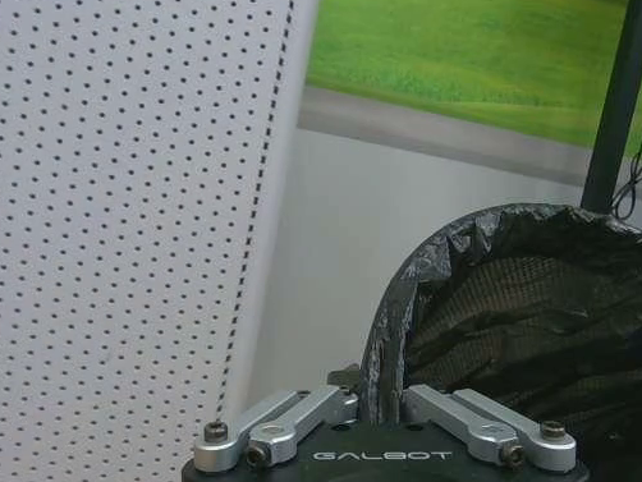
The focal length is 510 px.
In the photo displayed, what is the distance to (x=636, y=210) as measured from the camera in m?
1.098

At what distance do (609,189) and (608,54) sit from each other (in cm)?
33.3

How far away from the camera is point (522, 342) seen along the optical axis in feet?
0.870

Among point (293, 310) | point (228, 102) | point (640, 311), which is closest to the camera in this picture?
point (640, 311)

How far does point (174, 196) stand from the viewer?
1.639 feet

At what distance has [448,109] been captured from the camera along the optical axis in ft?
3.435

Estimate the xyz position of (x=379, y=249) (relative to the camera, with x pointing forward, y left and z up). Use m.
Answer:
(1.059, -0.123, -0.020)

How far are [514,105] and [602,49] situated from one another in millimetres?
231

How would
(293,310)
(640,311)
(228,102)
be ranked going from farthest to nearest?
(293,310), (228,102), (640,311)

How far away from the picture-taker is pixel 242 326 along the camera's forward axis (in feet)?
1.722

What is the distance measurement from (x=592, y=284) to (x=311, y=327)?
835mm

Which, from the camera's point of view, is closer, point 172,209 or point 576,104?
point 172,209

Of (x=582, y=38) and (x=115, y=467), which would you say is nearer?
(x=115, y=467)

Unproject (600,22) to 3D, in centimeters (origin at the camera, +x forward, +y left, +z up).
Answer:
(106.0, -59.4, 46.5)

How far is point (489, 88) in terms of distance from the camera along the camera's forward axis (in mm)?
1050

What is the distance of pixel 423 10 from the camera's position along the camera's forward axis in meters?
1.026

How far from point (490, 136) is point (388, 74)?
0.252 metres

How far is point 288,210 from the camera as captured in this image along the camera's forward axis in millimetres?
1026

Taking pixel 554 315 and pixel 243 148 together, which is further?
pixel 243 148

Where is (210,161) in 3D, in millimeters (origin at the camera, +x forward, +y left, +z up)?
(500, 108, 77)

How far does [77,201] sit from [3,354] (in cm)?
16.8

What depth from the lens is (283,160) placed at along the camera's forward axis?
1.725 ft

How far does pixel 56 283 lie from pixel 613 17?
1.167 metres
